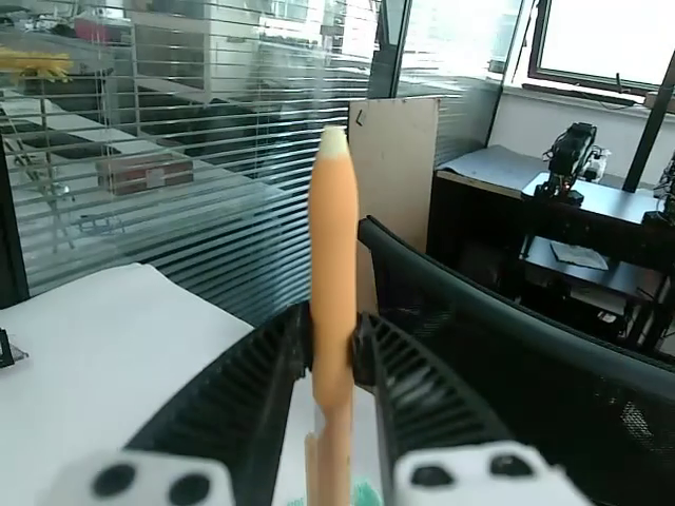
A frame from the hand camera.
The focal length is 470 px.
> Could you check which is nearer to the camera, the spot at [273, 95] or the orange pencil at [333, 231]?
the orange pencil at [333, 231]
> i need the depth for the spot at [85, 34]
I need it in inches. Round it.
roughly 27 in
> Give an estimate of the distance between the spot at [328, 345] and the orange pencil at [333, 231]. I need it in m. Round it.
roughly 0.03 m
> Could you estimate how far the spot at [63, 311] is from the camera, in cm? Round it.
roughly 69 cm
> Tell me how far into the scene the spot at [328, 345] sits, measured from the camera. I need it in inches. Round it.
roughly 5 in
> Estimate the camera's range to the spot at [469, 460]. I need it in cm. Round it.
roughly 8 cm
